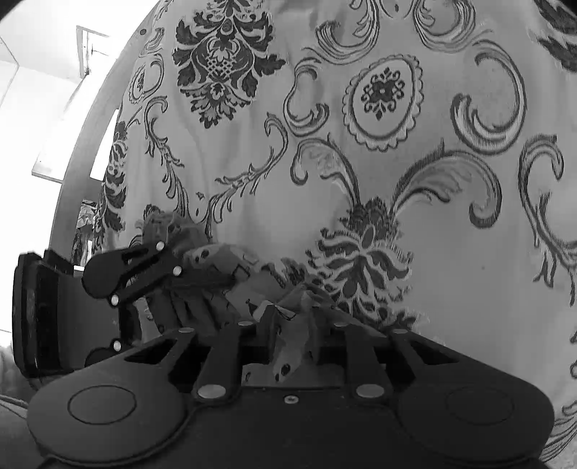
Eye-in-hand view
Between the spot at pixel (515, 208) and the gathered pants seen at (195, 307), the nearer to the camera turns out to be the spot at pixel (515, 208).
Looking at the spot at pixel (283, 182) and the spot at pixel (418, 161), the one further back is the spot at pixel (283, 182).
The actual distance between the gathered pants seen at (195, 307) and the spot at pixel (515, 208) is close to 262 mm.
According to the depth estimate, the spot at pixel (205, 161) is 266 mm from the camera.
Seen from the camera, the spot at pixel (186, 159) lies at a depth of 272 mm.
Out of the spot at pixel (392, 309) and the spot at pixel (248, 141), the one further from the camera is the spot at pixel (248, 141).
